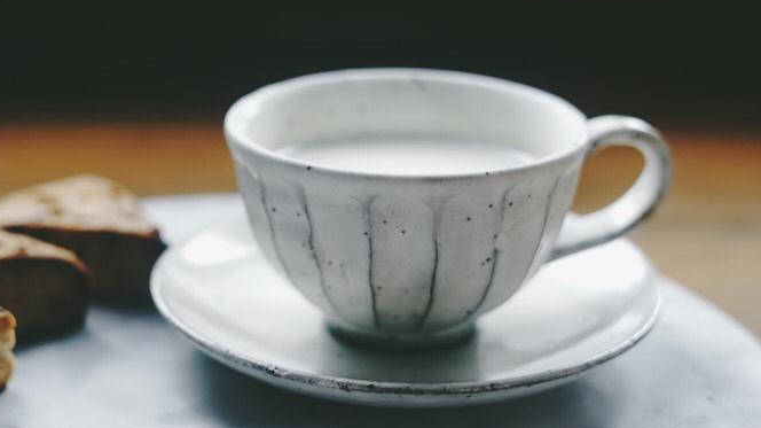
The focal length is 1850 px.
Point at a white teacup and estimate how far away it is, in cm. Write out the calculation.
Pixel: (422, 193)
Edges: (243, 193), (666, 189)
Span in the image = √((666 - 243)² + (193 - 189)²) = 423 px
Real span ≈ 12.1 cm
Distance from the camera = focal length × real span / span in the image = 1850 × 12.1 / 423 = 52.9 cm
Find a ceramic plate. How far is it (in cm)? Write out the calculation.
Pixel: (454, 374)
Edges: (162, 312), (646, 333)
Span in the image = √((646 - 162)² + (333 - 312)²) = 484 px
Real span ≈ 14.4 cm
Distance from the camera = focal length × real span / span in the image = 1850 × 14.4 / 484 = 55.0 cm
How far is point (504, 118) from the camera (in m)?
0.573
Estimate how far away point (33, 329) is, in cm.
56.1
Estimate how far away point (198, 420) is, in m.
0.514
